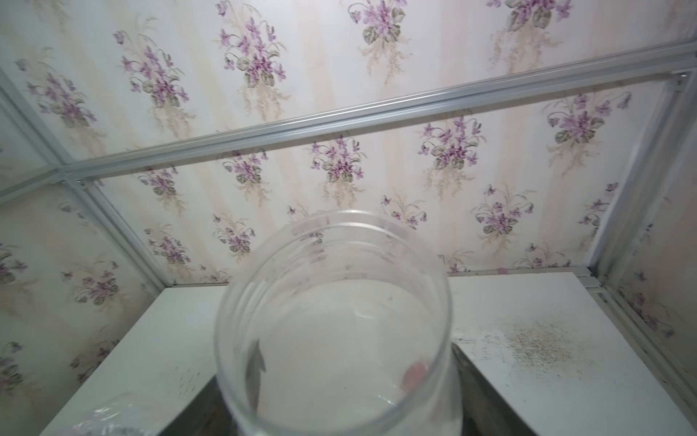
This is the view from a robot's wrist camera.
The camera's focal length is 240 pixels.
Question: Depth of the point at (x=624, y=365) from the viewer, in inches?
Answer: 15.6 inches, roughly.

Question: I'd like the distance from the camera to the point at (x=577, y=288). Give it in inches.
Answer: The depth is 20.4 inches.

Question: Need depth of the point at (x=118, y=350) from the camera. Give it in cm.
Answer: 60.9 centimetres.

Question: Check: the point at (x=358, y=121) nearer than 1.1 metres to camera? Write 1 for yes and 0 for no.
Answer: 1

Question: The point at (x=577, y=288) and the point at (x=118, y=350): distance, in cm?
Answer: It's about 108.1 centimetres.

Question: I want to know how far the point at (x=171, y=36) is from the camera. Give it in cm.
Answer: Approximately 45.3 centimetres.

